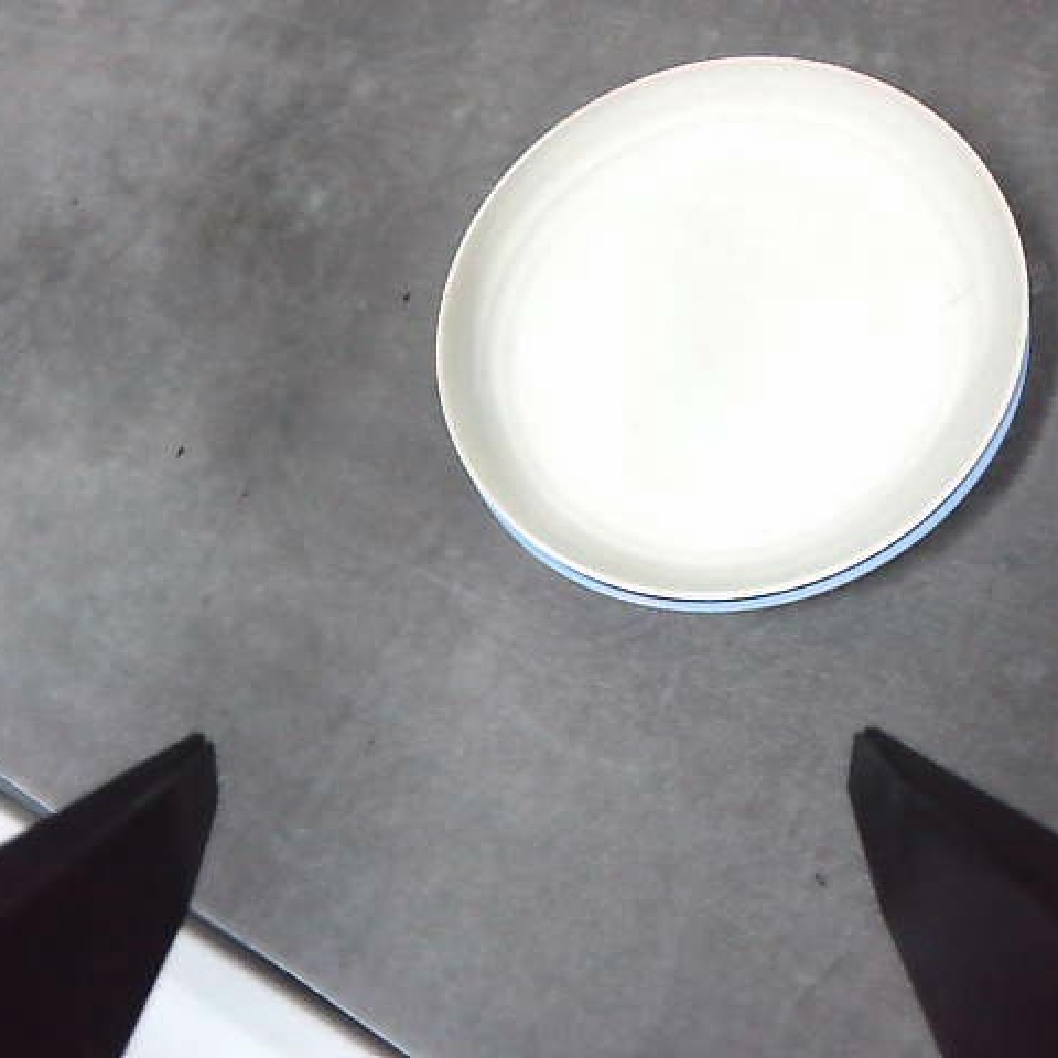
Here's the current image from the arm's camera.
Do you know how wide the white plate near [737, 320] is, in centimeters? 21.0 cm
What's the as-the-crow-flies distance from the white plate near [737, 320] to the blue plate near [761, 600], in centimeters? 11.8 cm
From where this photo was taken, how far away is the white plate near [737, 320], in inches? 15.0 in
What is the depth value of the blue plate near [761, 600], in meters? 0.324 m
